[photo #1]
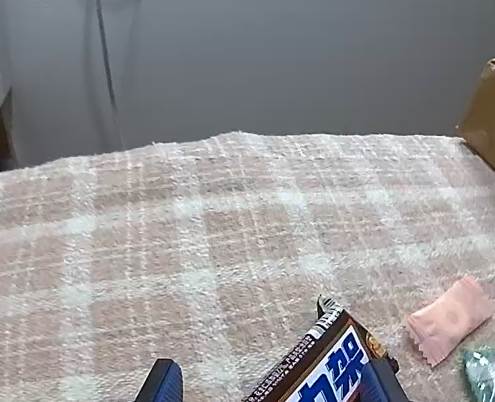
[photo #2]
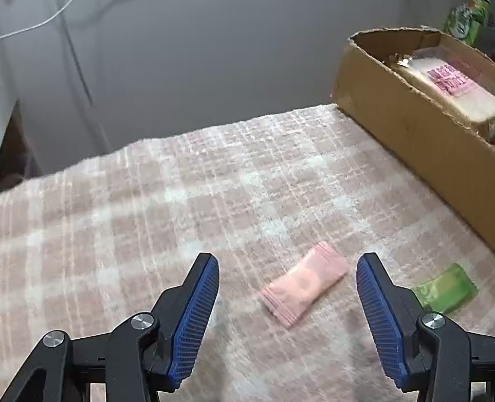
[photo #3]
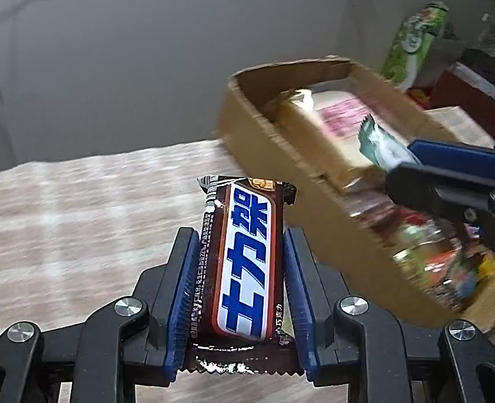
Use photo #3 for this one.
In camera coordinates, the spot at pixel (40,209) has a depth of 21.7 centimetres.
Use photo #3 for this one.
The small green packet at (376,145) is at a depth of 15.4 centimetres.
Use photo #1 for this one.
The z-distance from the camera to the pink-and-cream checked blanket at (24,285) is 14.1 centimetres.
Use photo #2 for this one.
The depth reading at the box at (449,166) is 17.0 centimetres.
